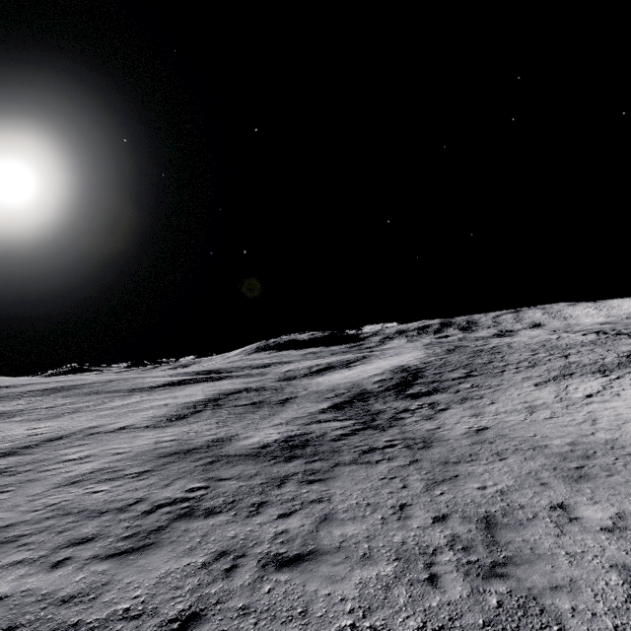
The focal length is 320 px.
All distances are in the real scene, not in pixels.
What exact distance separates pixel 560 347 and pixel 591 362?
9.71 meters

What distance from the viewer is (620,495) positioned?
340 inches

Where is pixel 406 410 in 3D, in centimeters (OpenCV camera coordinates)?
(602, 628, 2083)

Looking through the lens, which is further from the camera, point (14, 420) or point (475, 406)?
point (14, 420)

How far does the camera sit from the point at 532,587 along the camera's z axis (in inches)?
229

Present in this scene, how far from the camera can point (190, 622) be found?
17.8 feet

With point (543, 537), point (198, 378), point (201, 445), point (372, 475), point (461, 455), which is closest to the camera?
point (543, 537)

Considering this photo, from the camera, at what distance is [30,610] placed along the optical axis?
19.3ft

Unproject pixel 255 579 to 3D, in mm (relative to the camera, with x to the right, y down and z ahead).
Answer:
(-1209, 5345, 6395)

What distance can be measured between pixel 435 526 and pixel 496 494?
2789 millimetres

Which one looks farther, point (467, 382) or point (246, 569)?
point (467, 382)

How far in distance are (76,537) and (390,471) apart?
374 inches

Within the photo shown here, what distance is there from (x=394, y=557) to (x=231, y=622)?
3465 mm

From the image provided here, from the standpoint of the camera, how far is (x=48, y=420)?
2719 centimetres

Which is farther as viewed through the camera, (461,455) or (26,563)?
(461,455)

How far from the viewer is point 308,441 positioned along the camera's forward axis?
1588 cm

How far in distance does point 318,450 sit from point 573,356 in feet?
95.3

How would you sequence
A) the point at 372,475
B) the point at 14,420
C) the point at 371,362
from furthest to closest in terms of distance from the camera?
the point at 371,362 → the point at 14,420 → the point at 372,475

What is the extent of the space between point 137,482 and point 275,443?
243 inches

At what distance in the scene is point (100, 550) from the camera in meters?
7.62

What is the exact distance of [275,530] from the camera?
806cm

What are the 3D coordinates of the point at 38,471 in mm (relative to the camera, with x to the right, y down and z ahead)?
(-12073, 6822, 13773)

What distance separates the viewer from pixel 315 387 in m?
32.1
